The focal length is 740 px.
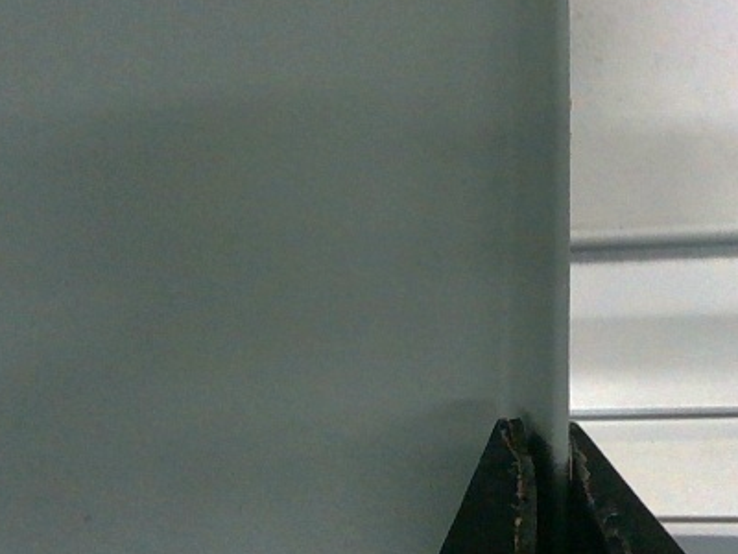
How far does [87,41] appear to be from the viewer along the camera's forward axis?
0.14 m

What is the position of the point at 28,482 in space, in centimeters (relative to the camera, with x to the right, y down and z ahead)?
(-5.2, 3.2, 12.0)

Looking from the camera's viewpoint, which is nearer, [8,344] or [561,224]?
[561,224]

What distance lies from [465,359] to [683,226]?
128 mm

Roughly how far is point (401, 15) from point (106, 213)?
6.1cm

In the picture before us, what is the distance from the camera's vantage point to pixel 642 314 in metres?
0.22

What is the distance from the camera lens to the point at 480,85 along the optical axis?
0.406 feet

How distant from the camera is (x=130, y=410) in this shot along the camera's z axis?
0.12m

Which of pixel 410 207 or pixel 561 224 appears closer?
pixel 561 224

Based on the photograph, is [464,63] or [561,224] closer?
[561,224]

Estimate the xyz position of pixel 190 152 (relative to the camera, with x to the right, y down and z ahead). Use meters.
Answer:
(-0.030, -0.022, 0.132)

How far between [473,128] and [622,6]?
0.488 ft

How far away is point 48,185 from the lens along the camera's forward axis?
0.448 feet

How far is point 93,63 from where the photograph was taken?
142 mm

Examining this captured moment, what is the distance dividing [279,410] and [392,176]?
4.1 cm

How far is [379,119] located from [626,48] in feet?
0.46

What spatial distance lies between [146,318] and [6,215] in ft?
0.11

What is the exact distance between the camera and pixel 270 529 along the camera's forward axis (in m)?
0.11

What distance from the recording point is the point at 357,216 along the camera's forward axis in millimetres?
121

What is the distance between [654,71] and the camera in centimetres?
22.6

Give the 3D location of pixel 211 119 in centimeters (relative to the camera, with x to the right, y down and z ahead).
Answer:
(-2.7, -2.8, 13.3)
